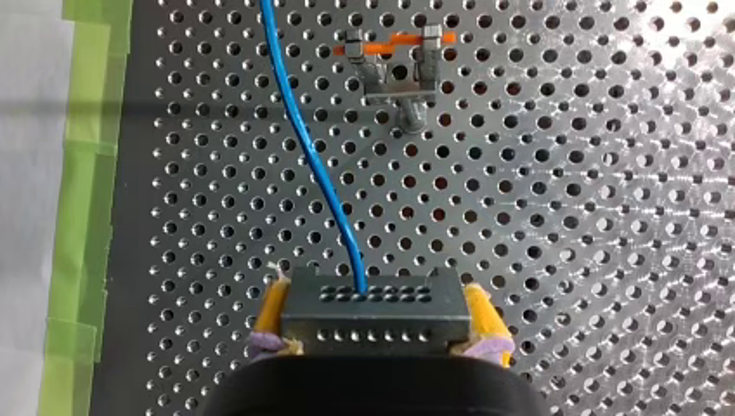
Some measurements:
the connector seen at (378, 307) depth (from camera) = 11.0 cm.
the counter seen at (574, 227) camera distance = 31.9 cm.
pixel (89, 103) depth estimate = 35.2 cm.
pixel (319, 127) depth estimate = 33.4 cm.
